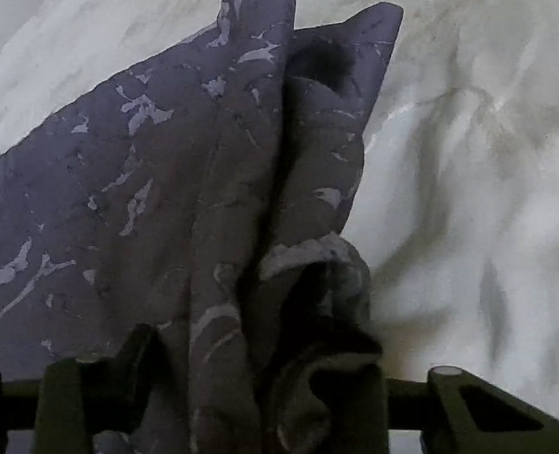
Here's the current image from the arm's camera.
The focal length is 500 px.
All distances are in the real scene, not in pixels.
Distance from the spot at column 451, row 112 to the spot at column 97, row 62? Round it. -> 40 cm
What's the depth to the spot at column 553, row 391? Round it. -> 12 cm
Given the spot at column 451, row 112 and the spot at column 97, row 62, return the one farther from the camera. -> the spot at column 97, row 62
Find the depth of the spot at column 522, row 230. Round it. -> 15 cm
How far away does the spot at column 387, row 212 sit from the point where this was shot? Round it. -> 19 cm
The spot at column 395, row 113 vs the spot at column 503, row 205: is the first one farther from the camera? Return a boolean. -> true
